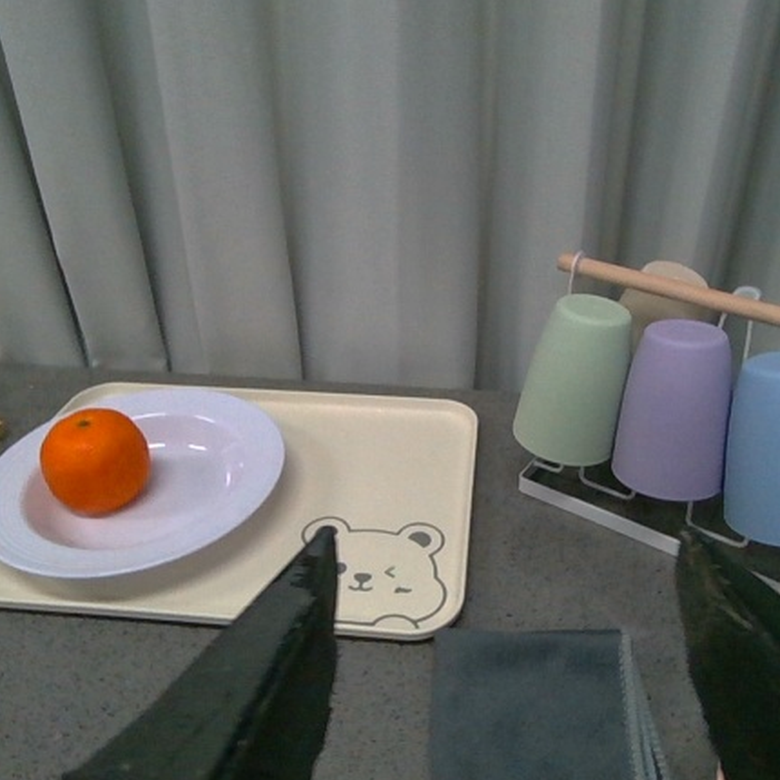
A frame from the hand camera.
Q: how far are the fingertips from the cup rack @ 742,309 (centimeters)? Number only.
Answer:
43.5
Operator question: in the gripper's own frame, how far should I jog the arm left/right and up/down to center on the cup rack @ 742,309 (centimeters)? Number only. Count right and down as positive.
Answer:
(19.6, 12.8)
